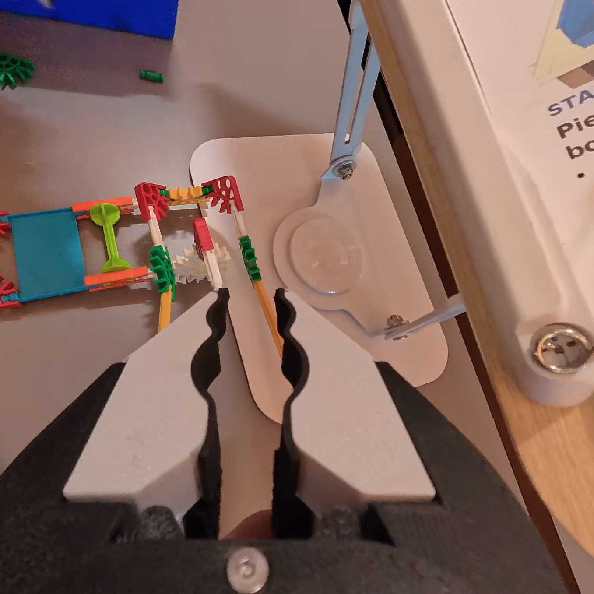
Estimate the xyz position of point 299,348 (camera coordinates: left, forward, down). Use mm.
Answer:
(0, 100, 15)

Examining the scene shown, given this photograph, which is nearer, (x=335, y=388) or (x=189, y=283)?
(x=335, y=388)

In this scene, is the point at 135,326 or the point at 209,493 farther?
the point at 135,326

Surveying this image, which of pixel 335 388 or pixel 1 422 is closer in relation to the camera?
pixel 335 388

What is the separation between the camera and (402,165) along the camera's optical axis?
0.36m

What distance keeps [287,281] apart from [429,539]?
0.21 m

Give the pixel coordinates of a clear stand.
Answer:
[327,256]

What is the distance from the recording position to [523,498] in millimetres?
286

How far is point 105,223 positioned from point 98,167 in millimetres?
54

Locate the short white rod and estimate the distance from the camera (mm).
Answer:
(212, 265), 185 mm

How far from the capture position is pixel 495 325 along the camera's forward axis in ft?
0.35

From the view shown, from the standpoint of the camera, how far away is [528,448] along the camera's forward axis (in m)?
0.10

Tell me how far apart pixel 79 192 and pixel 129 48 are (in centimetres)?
13.9

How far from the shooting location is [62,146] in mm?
239

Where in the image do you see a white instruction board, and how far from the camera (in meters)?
[559,134], 0.113 meters

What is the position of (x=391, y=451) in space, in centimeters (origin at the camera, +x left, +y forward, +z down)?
(-1.8, 7.1, 3.2)

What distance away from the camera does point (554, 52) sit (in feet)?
0.38

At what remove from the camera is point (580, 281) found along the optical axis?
0.10m

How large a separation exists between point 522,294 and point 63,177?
27.0cm

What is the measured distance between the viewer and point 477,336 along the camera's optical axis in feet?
0.38
